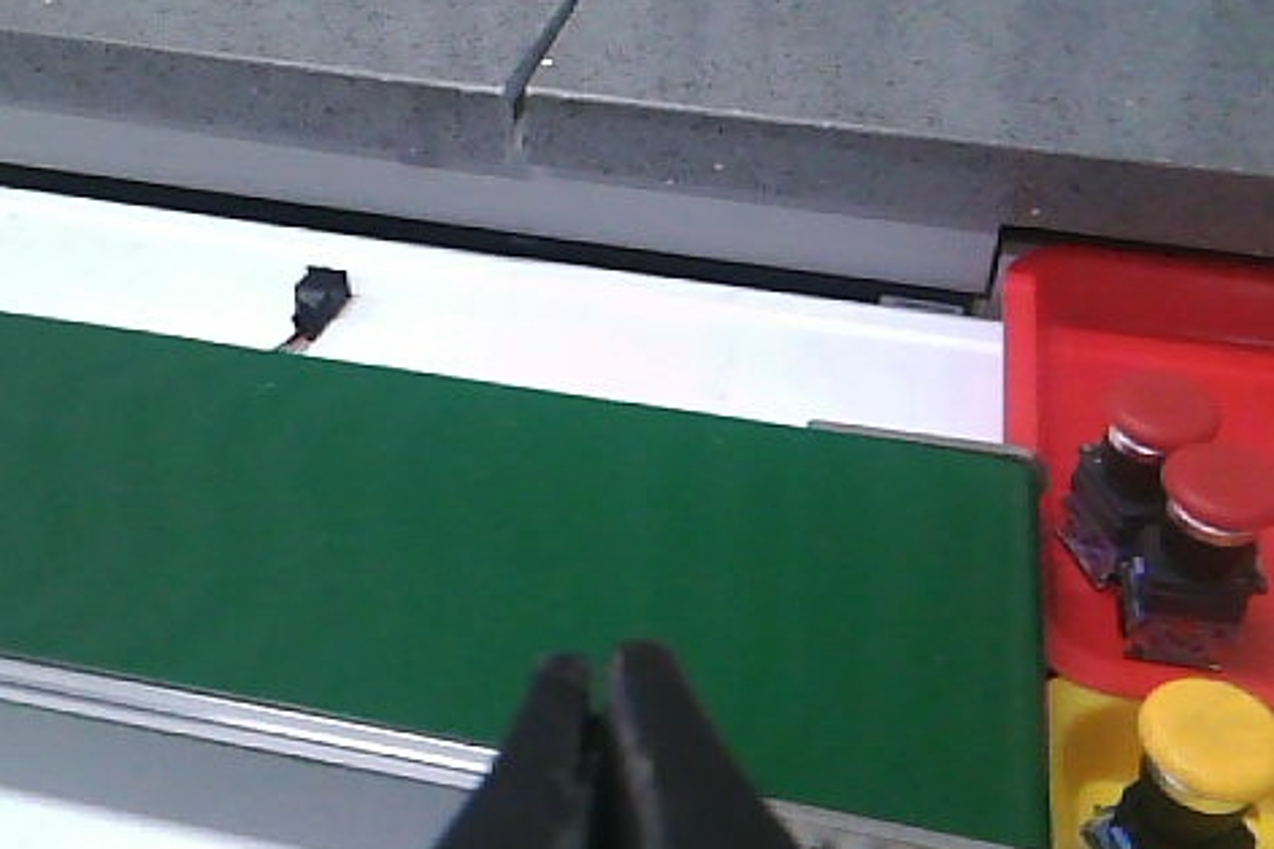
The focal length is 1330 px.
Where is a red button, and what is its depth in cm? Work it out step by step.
Location: (1159, 409)
Edge pixels: (1110, 423), (1210, 398)
Span in the image = √((1210 − 1110)² + (423 − 398)²) = 103 px
Real span ≈ 3.4 cm
Distance from the camera = focal length × real span ÷ span in the image = 1330 × 3.4 ÷ 103 = 43.9 cm
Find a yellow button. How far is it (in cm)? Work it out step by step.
Location: (1213, 739)
Edge pixels: (1214, 682), (1214, 809)
Span in the image = 809 − 682 = 127 px
Real span ≈ 3.5 cm
Distance from the camera = focal length × real span ÷ span in the image = 1330 × 3.5 ÷ 127 = 36.7 cm
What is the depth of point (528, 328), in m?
0.618
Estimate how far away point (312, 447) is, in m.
0.453
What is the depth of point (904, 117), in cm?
57.4
